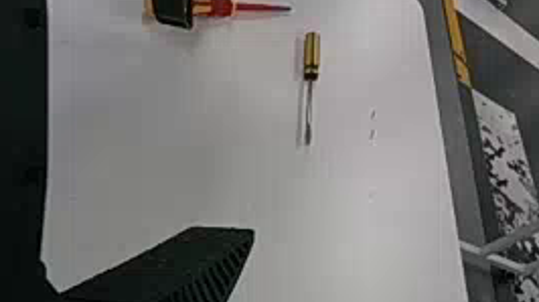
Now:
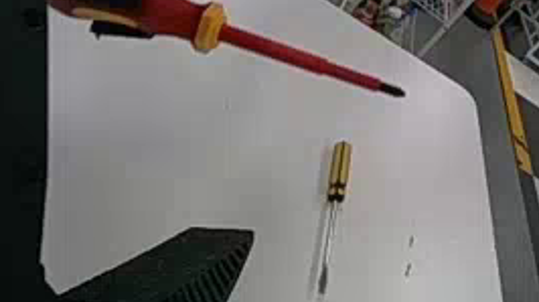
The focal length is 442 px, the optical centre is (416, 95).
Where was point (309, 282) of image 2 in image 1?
[296, 136]
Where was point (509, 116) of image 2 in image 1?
[450, 33]
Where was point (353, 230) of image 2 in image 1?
[327, 103]
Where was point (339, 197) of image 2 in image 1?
[313, 76]
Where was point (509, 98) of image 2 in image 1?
[450, 16]
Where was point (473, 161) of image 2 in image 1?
[422, 56]
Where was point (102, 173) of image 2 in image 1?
[117, 47]
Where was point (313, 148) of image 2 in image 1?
[287, 38]
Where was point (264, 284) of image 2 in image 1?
[262, 138]
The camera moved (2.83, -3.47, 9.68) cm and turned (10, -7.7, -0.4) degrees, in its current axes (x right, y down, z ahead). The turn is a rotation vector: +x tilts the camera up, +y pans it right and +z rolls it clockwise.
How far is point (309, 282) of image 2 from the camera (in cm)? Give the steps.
In image 1: (296, 136)
Lens distortion: small
Without the rotation = (296, 136) rotated by (-10, 7.7, 0.4) degrees = (355, 213)
Shift in y = 213 - 282 = -69 px
Pixels from centre = 213 - 95 = 118 px
Depth = (focal length × move down - pixels from centre × move ahead) / shift = (442 × (-3.47) - 118 × 9.68) / (-69) = (-1533.74 - 1142.24) / (-69) = -2675.98 / (-69) = 38.8 cm
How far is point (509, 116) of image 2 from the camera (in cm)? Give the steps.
In image 1: (450, 33)
Lens distortion: small
Without the rotation = (450, 33) rotated by (-10, 7.7, 0.4) degrees = (510, 111)
Shift in y = 111 - 116 = -5 px, too small to triangulate
Estimated depth ≈ 270.4 cm
